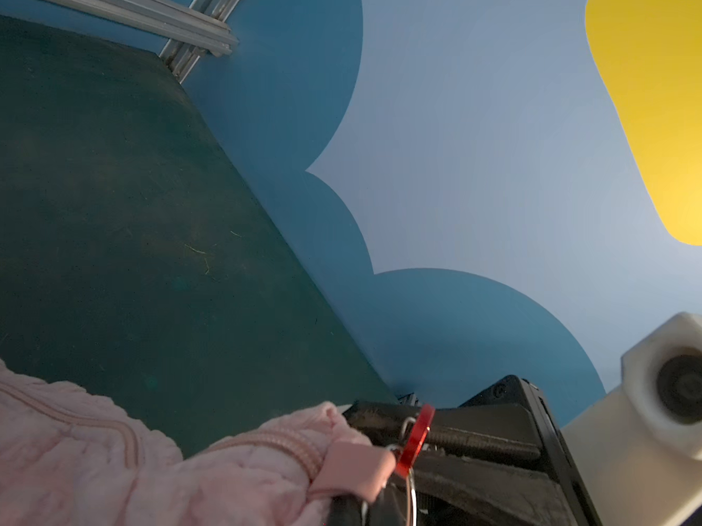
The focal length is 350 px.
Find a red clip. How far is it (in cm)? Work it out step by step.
Location: (423, 423)
Endpoints: (399, 475), (431, 405)
Size in the image = sqrt((431 - 399)^2 + (475 - 405)^2) = 77 px
Actual size: about 2.4 cm
Distance = focal length * actual size / size in the image = 350 * 2.4 / 77 = 10.9 cm
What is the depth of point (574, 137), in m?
0.487
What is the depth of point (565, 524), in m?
0.117
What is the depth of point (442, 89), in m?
0.507
